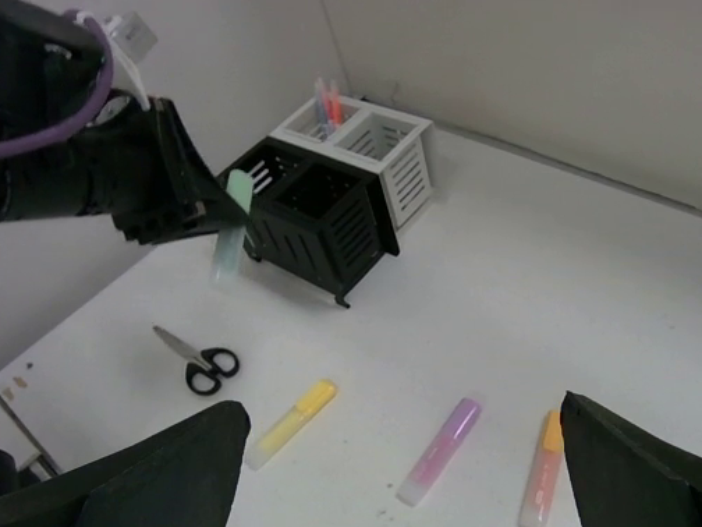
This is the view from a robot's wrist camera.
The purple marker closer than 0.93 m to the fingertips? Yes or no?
yes
